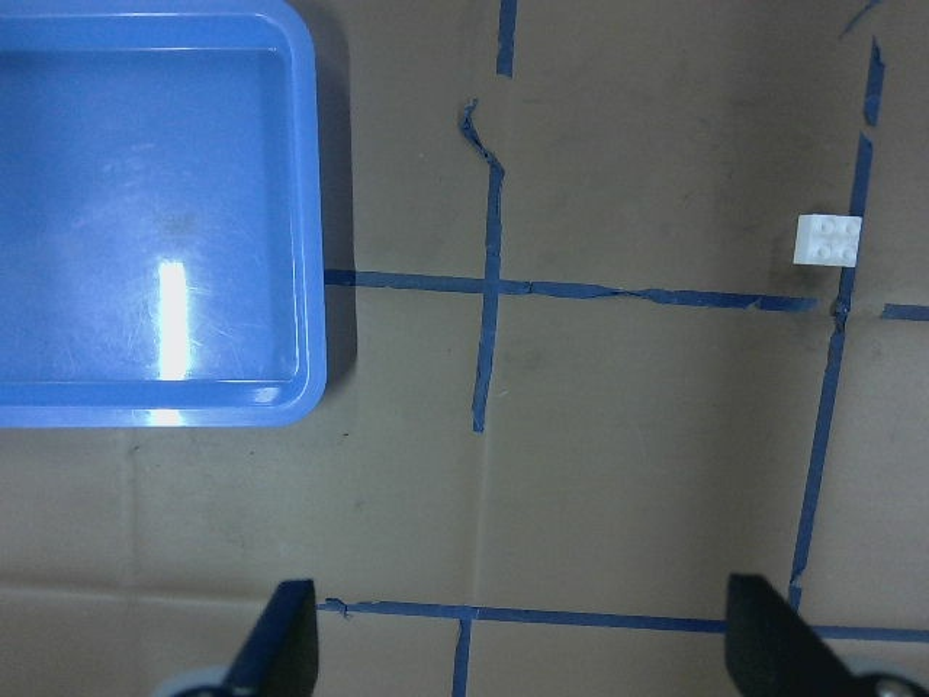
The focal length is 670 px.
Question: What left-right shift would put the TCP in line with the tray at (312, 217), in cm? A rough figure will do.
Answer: left: 11 cm

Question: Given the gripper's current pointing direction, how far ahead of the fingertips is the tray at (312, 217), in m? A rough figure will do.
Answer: 0.26 m

